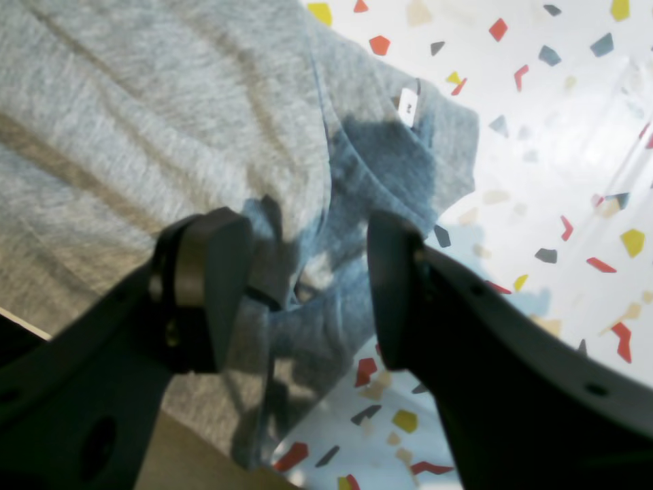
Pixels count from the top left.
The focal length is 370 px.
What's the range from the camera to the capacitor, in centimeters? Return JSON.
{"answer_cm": null}
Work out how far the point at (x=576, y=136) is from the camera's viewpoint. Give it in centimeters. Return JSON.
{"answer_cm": 19.5}
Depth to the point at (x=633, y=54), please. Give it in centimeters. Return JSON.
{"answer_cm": 19.2}
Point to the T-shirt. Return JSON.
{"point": [147, 137]}
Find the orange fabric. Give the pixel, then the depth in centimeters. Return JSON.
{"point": null, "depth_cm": null}
